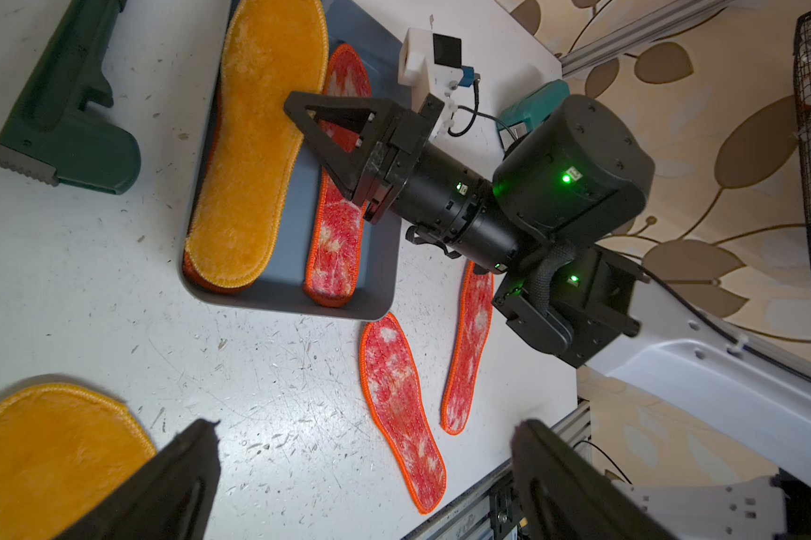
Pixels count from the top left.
If I poke the yellow-face insole located at (256,147) on its left side, will it slide toward the centre of the photo?
a. no
b. yes
Answer: b
To move the yellow-face insole located at (256,147) onto the spot of the green pipe wrench located at (65,122) by the shortest path, which way does it go in the image, right or left?
a. right
b. left
Answer: b
